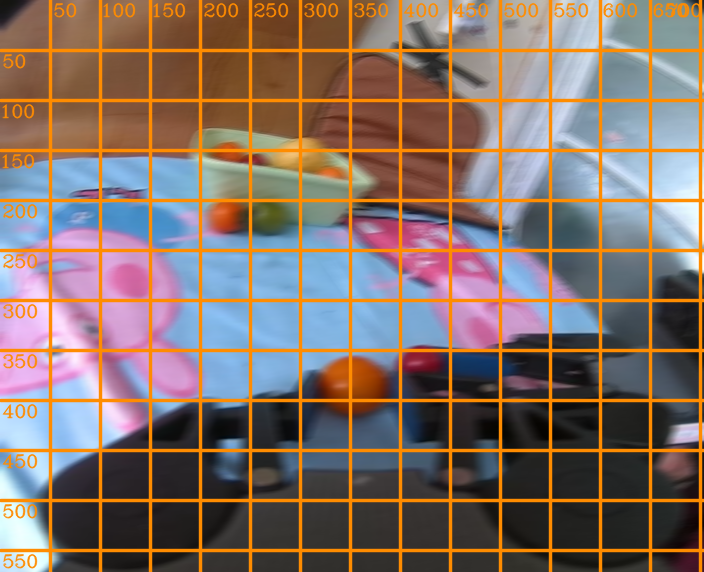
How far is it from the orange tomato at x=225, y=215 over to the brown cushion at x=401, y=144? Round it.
Around 42 centimetres.
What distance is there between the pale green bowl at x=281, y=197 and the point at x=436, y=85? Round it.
Around 43 centimetres.
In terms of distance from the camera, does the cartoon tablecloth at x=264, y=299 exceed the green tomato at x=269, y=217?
Nope.
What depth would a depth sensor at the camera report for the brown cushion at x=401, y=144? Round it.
Around 55 centimetres.
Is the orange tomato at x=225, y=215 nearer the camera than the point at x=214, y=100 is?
Yep.
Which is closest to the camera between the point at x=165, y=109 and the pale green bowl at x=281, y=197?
The pale green bowl at x=281, y=197.
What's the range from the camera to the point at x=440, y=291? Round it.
Around 29 centimetres.
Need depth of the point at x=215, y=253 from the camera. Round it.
Around 22 centimetres.
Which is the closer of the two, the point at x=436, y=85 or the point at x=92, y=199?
The point at x=92, y=199.
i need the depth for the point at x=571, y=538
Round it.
Around 4 centimetres.
